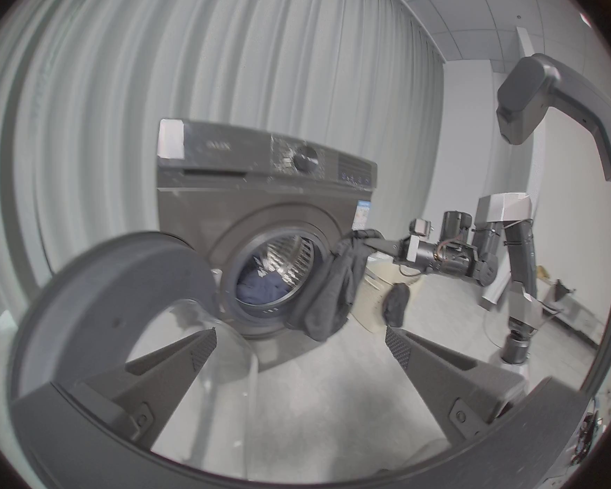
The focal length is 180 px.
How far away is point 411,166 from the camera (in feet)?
5.464

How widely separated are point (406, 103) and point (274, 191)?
180.0 centimetres

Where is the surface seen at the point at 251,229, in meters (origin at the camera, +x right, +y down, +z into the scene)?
(-0.122, -0.033, 0.394)

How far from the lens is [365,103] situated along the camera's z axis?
1.057m

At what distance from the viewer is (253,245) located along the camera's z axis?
40.5 cm

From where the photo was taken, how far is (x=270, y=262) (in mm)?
791

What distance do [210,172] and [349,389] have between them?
2.926 feet

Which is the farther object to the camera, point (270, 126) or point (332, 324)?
point (270, 126)

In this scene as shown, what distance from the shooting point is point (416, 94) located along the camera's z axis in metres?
1.291

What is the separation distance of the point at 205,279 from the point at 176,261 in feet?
0.353

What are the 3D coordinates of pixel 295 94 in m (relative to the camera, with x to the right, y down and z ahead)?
(-0.046, -0.783, 0.770)

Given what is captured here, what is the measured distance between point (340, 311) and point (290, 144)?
0.376 metres

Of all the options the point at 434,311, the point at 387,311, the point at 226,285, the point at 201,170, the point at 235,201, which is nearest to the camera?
the point at 201,170

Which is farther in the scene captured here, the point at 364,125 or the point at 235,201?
the point at 364,125

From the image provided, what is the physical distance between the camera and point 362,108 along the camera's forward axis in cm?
106.9

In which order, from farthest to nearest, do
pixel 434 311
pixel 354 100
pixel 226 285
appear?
pixel 434 311 → pixel 354 100 → pixel 226 285

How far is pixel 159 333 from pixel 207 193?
248 mm

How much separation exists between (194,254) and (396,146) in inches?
70.58

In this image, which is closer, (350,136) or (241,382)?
(241,382)

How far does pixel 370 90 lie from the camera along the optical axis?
40.56 inches

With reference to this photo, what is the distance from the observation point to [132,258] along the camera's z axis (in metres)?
0.110

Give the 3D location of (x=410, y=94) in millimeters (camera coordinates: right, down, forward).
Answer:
(1017, -1411, 1250)

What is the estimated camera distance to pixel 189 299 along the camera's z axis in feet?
0.743
